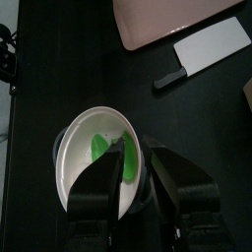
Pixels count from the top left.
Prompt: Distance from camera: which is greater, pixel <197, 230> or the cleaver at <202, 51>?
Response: the cleaver at <202, 51>

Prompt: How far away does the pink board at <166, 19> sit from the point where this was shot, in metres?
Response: 0.294 meters

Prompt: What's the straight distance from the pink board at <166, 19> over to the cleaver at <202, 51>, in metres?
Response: 0.083 meters

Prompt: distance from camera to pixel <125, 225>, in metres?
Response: 0.220 meters

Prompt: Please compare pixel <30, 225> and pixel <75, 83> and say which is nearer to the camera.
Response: pixel <30, 225>

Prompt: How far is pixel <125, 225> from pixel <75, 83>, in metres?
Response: 0.212 meters

